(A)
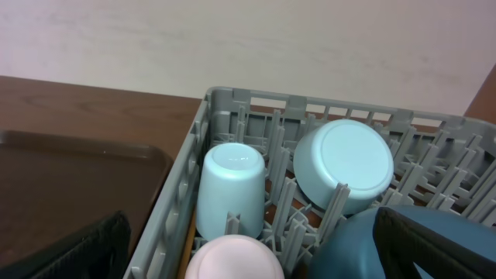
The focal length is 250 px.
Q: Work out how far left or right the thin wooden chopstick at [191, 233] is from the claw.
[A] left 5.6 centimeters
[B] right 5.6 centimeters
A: A
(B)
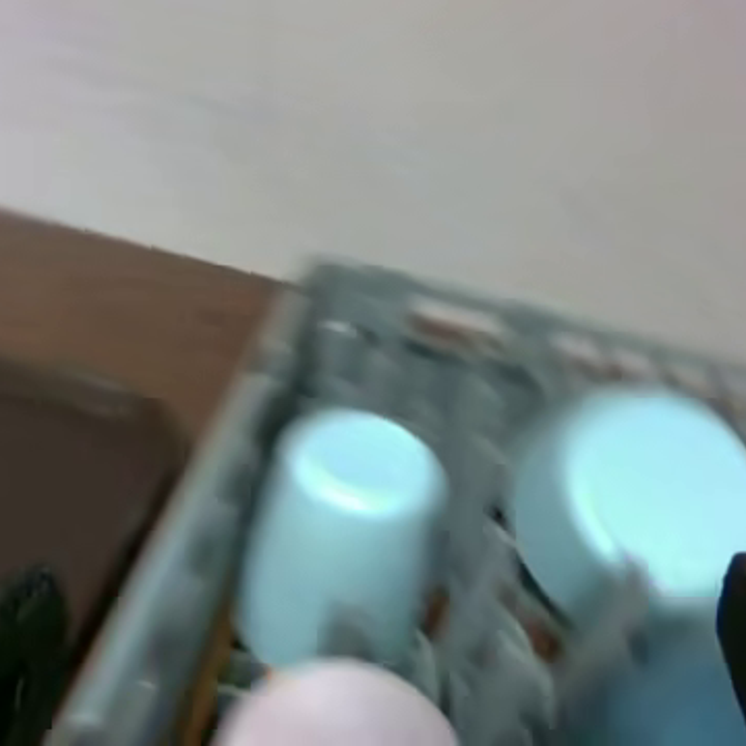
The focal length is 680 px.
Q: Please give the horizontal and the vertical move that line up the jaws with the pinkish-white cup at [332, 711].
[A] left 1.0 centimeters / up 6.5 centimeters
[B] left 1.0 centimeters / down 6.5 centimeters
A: B
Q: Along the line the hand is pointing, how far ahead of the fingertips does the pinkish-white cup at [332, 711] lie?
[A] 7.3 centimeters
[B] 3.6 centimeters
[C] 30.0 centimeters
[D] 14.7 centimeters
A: B
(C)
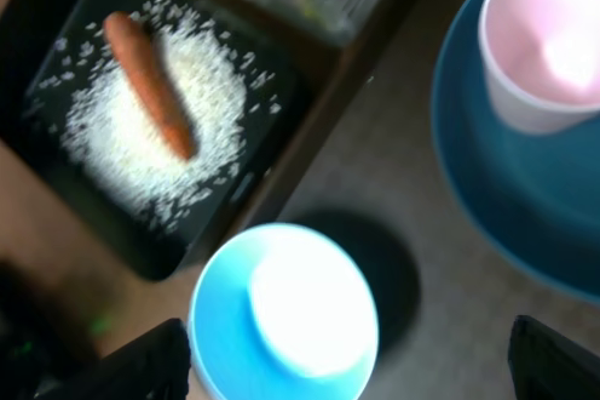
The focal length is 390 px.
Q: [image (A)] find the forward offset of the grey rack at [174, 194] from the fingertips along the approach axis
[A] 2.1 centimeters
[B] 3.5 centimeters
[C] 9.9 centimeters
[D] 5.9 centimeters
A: C
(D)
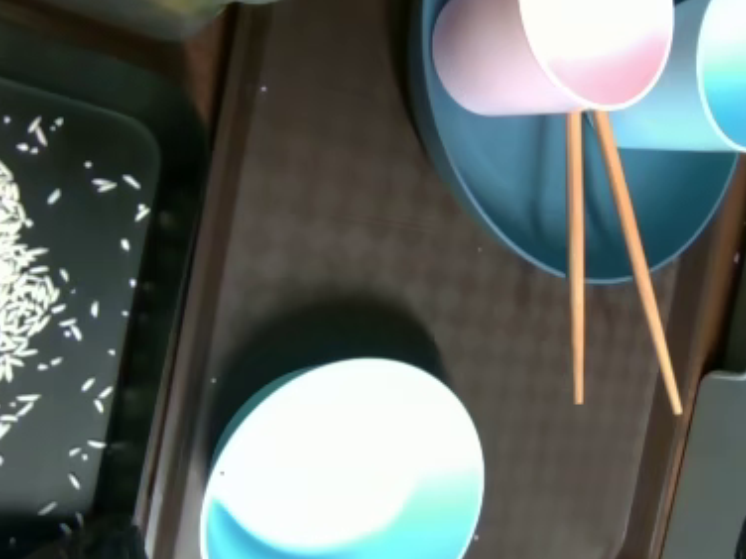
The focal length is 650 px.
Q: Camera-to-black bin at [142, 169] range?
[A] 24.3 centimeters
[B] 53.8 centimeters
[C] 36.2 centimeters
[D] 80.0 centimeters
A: A
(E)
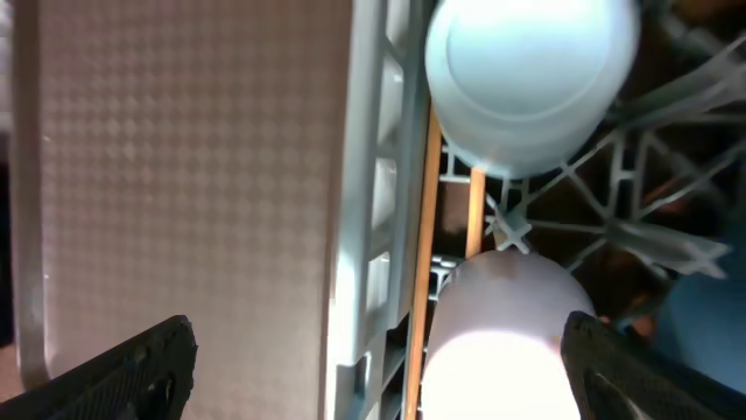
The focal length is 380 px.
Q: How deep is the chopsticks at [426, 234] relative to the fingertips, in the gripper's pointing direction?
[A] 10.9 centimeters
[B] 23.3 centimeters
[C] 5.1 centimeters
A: A
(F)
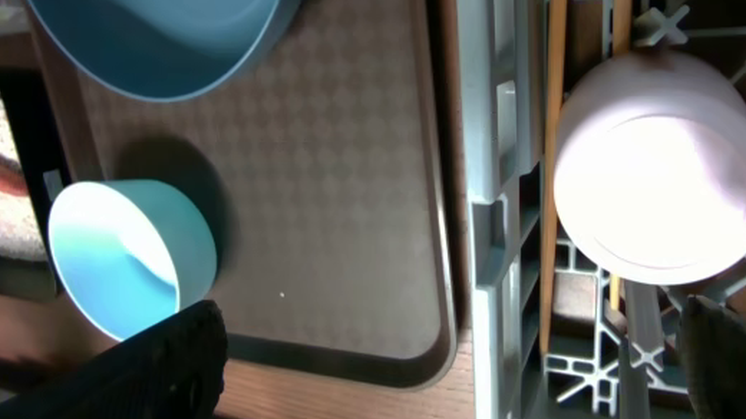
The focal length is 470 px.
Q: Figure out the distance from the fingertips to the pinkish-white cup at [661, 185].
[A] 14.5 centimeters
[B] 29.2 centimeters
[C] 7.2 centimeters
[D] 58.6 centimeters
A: C
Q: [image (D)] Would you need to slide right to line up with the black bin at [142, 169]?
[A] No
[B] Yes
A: A
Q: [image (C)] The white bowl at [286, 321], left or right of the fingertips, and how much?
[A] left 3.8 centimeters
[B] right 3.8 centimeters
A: A
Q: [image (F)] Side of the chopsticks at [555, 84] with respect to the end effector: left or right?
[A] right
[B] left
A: A
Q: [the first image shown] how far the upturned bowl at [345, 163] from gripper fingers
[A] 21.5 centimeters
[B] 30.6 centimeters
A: A
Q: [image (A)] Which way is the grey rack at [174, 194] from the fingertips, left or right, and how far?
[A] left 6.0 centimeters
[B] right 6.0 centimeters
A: A
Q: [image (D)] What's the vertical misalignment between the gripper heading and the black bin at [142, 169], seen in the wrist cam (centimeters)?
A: up 1.6 centimeters
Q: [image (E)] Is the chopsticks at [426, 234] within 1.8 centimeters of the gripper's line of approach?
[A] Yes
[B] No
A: B
